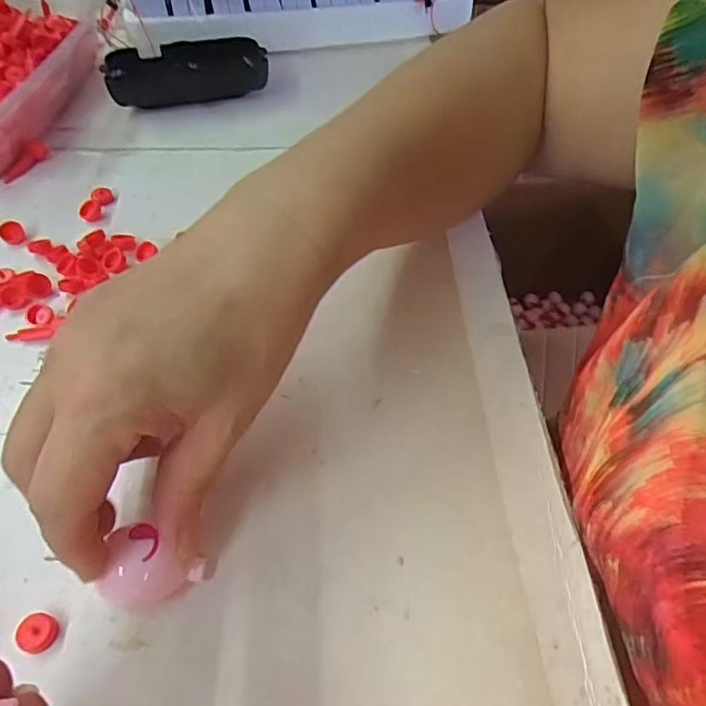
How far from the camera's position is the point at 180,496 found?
0.197 m

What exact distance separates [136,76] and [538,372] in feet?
2.190

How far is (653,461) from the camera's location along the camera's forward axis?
200 millimetres

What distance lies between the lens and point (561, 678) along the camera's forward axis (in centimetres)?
19.3

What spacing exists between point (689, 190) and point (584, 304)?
1.109 m

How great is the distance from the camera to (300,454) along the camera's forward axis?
24.3 centimetres

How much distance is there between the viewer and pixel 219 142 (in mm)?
386

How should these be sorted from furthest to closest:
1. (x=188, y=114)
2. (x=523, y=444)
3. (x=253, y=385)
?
(x=188, y=114)
(x=523, y=444)
(x=253, y=385)

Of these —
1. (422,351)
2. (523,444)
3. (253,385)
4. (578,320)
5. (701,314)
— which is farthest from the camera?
(578,320)

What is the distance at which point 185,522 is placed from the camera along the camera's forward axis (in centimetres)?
20.1

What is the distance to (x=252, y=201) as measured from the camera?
0.200 m

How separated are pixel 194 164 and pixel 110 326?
23.3 centimetres

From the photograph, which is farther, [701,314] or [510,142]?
[510,142]

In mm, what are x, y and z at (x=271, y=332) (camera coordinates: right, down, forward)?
(-26, -7, 184)

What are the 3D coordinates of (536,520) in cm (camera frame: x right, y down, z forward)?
(7.3, 6.7, 22.7)

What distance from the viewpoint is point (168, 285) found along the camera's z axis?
0.589ft

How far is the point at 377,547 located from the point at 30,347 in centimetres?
18.8

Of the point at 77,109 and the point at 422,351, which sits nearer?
the point at 422,351

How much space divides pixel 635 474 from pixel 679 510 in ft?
0.070

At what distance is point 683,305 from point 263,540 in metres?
0.180

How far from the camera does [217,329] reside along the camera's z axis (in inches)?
6.90

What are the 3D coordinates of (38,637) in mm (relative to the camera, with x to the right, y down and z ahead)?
(-107, 97, 194)
